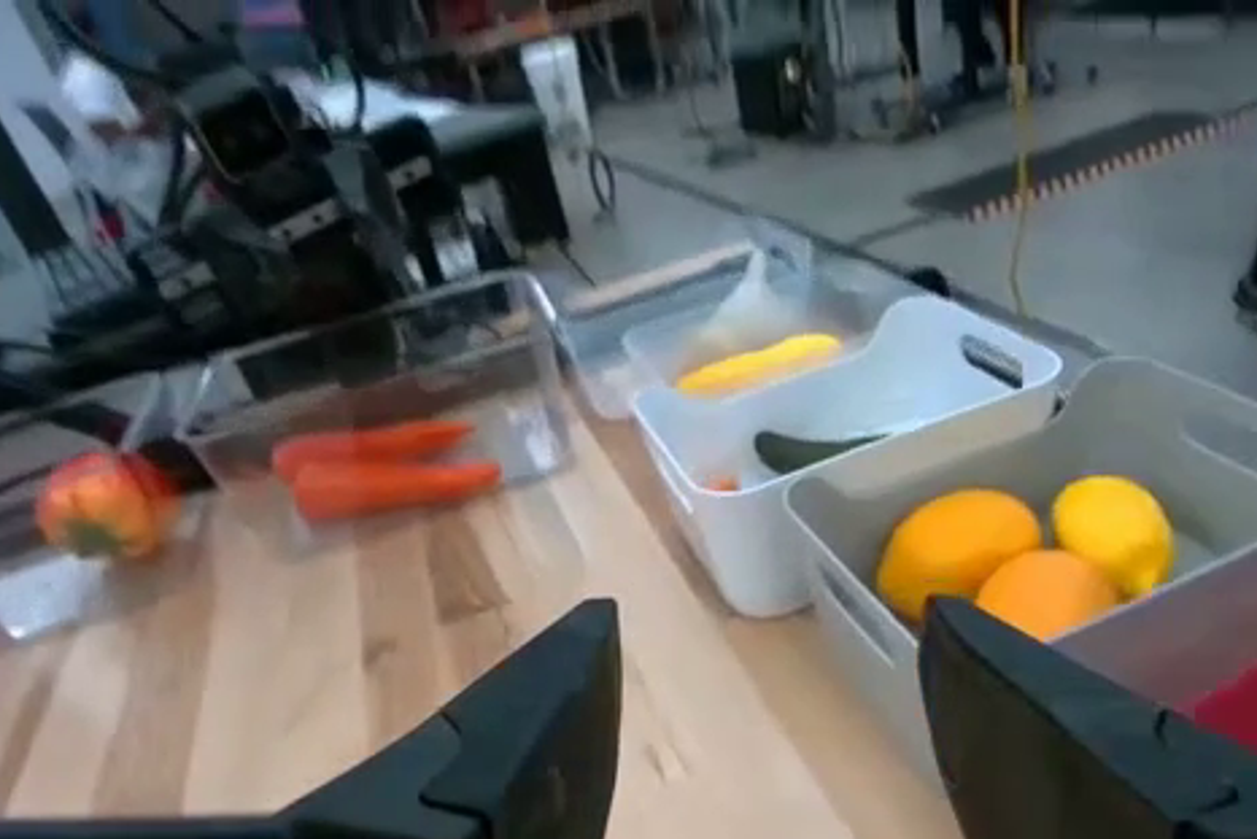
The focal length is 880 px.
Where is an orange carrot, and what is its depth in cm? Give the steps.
Pixel: (411, 441)
Opposite edges: (272, 462), (471, 426)
Apparent span = √((471 − 272)² + (462 − 426)²) = 202 px
True span ≈ 12.6 cm
Depth = focal length × true span / apparent span = 880 × 12.6 / 202 = 54.9 cm
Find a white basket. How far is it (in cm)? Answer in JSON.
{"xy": [913, 379], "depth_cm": 53.7}
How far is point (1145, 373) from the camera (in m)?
0.405
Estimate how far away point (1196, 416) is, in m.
0.392
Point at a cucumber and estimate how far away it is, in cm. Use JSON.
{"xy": [775, 449], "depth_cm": 49.5}
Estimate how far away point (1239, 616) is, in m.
0.311
